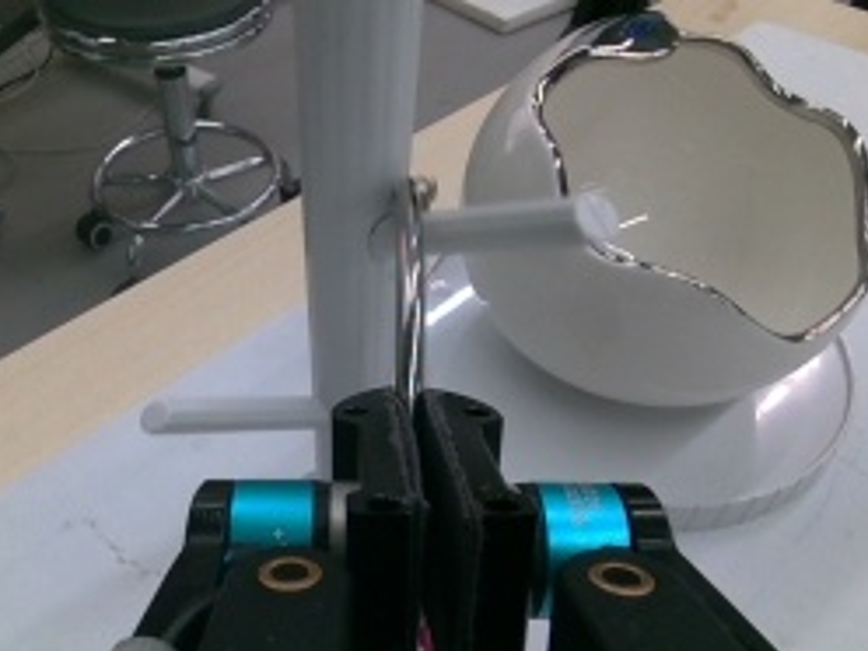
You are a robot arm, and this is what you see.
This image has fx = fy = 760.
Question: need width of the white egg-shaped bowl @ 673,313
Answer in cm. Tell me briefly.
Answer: Measured across, the white egg-shaped bowl @ 673,313 comes to 12.4 cm.

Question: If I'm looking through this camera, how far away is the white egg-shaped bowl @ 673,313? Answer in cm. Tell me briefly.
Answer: The white egg-shaped bowl @ 673,313 appears at a camera distance of 21.1 cm.

